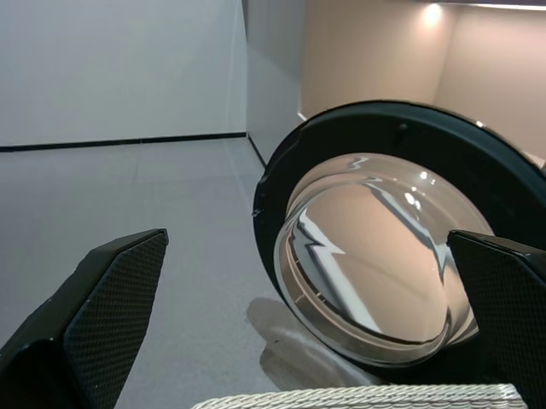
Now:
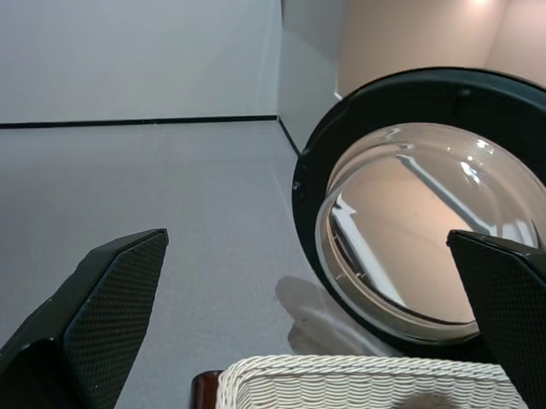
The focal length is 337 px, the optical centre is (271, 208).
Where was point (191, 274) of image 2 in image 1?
[161, 301]
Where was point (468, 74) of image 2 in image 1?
[406, 109]
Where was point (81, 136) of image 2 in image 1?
[45, 160]
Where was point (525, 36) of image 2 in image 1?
[473, 56]
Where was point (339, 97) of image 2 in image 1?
[302, 118]
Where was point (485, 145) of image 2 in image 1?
[426, 176]
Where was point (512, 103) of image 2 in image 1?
[445, 137]
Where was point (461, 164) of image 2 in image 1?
[406, 194]
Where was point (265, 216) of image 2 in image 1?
[236, 235]
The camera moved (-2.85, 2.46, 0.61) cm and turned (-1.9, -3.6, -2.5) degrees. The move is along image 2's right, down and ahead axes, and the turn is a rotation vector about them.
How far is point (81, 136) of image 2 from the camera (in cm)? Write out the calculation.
Same point in image 1: (45, 160)
Lens distortion: small
Corrected for the turn = (45, 160) rotated by (1.9, 3.6, 2.5) degrees = (76, 142)
Parallax in y = 142 - 136 = 6 px, too small to triangulate
Depth: about 146.5 cm
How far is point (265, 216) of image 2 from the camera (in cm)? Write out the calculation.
Same point in image 1: (236, 235)
Lens distortion: small
Corrected for the turn = (236, 235) rotated by (1.9, 3.6, 2.5) degrees = (256, 223)
Parallax in x = 256 - 265 = -9 px, too small to triangulate
Depth: about 109.5 cm
